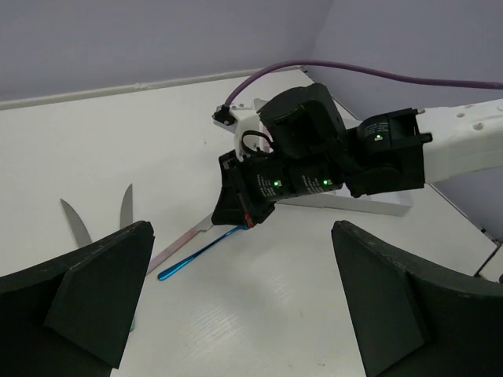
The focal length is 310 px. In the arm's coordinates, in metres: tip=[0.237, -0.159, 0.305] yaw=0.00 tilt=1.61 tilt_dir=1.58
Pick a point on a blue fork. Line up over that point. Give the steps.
Blue fork: pixel (168, 272)
Where the gripper would land: (182, 365)
Gap right in the image ≈ -0.036 m
Gap up in the image ≈ 0.115 m
Image right, in the arm's axes = (cos(yaw), sin(yaw)) = (cos(0.00), sin(0.00)) = (1.000, 0.000)
Image up, in the arm's axes = (-sin(yaw), cos(yaw)) = (0.000, 1.000)
Move = gap right * image right + gap up * image up = -0.036 * (1.000, 0.000) + 0.115 * (0.000, 1.000) = (-0.036, 0.115) m
Goal = tip + move = (0.237, -0.159) + (-0.036, 0.115) = (0.201, -0.044) m
Distance to move = sqrt((-0.036)^2 + 0.115^2) = 0.121 m
Lined up before the move (within 0.02 m)? 0.121 >= 0.02, so no
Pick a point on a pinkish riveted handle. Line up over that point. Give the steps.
Pinkish riveted handle: pixel (191, 233)
Where the gripper would land: (182, 365)
Gap right in the image ≈ -0.013 m, ignoring height (the point only appears right of the landing spot because of the viewpoint)
Gap up in the image ≈ 0.182 m
Image right, in the arm's axes = (cos(yaw), sin(yaw)) = (cos(0.00), sin(0.00)) = (1.000, 0.000)
Image up, in the arm's axes = (-sin(yaw), cos(yaw)) = (0.000, 1.000)
Move = gap right * image right + gap up * image up = -0.013 * (1.000, 0.000) + 0.182 * (0.000, 1.000) = (-0.013, 0.182) m
Goal = tip + move = (0.237, -0.159) + (-0.013, 0.182) = (0.224, 0.023) m
Distance to move = sqrt((-0.013)^2 + 0.182^2) = 0.182 m
Lined up before the move (within 0.02 m)? 0.182 >= 0.02, so no
